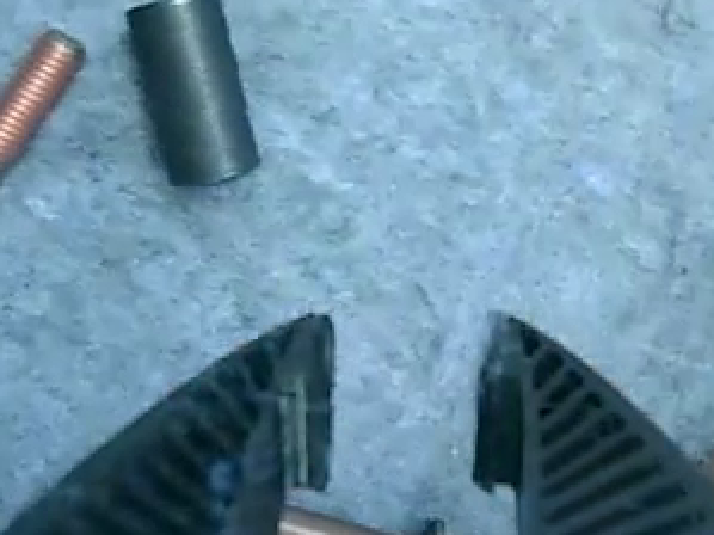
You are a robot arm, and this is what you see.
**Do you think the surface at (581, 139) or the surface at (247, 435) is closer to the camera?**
The surface at (247, 435).

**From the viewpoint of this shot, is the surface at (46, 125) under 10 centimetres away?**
No.

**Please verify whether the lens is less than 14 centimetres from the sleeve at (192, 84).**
No.

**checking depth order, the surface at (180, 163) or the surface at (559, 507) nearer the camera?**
The surface at (559, 507).

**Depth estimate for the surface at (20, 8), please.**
20.7 centimetres.

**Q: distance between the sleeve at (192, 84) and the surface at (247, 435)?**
10.1 centimetres.

